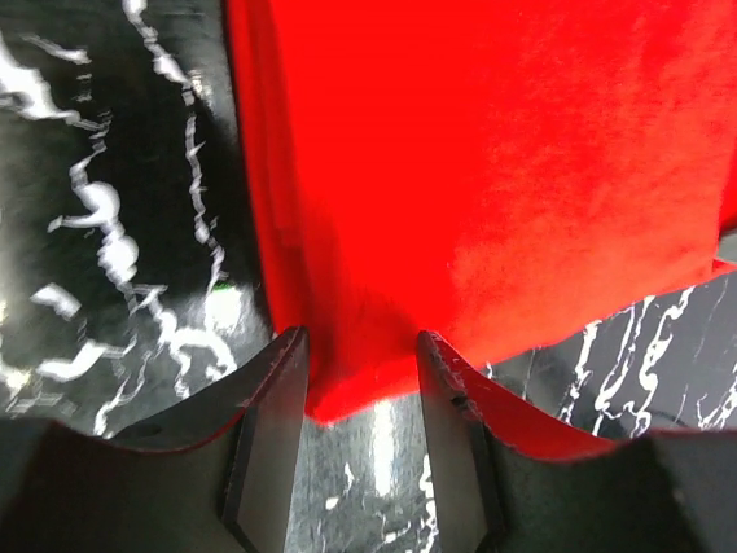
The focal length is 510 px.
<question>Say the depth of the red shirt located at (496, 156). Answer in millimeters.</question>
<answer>160 millimeters</answer>
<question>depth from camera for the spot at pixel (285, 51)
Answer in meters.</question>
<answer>0.127 meters</answer>
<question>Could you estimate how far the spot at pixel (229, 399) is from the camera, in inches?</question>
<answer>3.6 inches</answer>
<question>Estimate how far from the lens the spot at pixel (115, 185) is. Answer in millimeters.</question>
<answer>130 millimeters</answer>
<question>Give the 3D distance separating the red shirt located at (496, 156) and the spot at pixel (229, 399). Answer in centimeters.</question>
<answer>11.3 centimeters</answer>
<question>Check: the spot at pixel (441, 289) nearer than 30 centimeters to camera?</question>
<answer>yes</answer>
